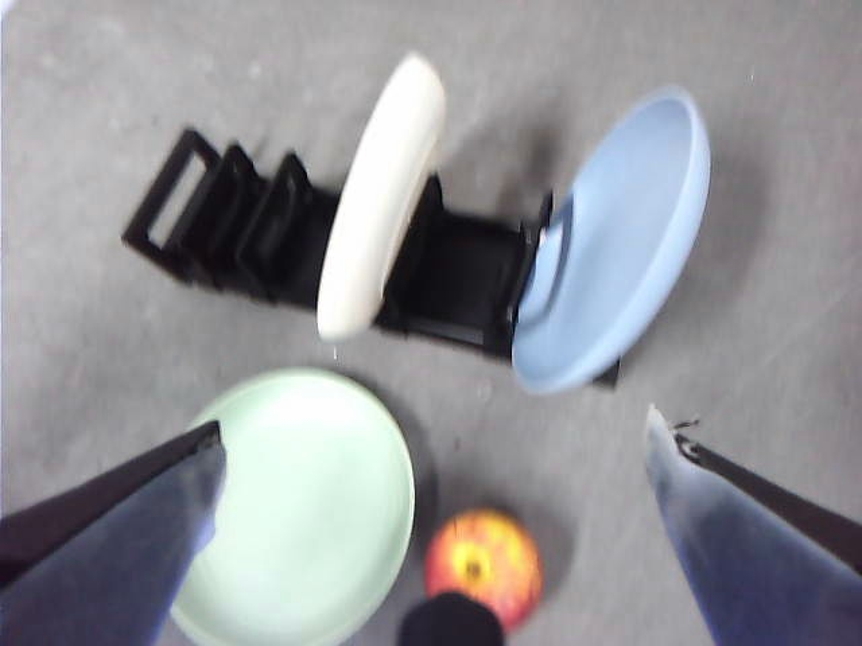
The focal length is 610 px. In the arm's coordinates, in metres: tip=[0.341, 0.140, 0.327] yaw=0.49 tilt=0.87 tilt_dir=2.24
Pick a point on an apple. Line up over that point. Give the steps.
Apple: at (482, 557)
Where the gripper would land: (521, 564)
Gap right in the picture: about -0.022 m
Gap up in the picture: about 0.004 m
Picture right, in the arm's axes = (cos(yaw), sin(yaw)) = (cos(0.49), sin(0.49)) = (0.882, 0.471)
Picture up, in the arm's axes = (-sin(yaw), cos(yaw)) = (-0.471, 0.882)
Move = gap right * picture right + gap up * picture up = -0.022 * (0.882, 0.471) + 0.004 * (-0.471, 0.882) = (-0.021, -0.007) m
Goal = tip + move = (0.341, 0.140) + (-0.021, -0.007) = (0.320, 0.133) m
Length of the move = sqrt((-0.021)^2 + (-0.007)^2) = 0.022 m
Already lined up (within 0.02 m)? 0.022 >= 0.02, so no
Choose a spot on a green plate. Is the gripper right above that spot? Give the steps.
Green plate: at (301, 561)
Where the gripper would land: (521, 564)
Gap right in the picture: about -0.161 m
Gap up in the picture: about 0.009 m
Picture right, in the arm's axes = (cos(yaw), sin(yaw)) = (cos(0.49), sin(0.49)) = (0.882, 0.471)
Picture up, in the arm's axes = (-sin(yaw), cos(yaw)) = (-0.471, 0.882)
Move = gap right * picture right + gap up * picture up = -0.161 * (0.882, 0.471) + 0.009 * (-0.471, 0.882) = (-0.146, -0.068) m
Goal = tip + move = (0.341, 0.140) + (-0.146, -0.068) = (0.195, 0.072) m
Length of the move = sqrt((-0.146)^2 + (-0.068)^2) = 0.161 m
Lined up (within 0.02 m)? 0.161 >= 0.02, so no
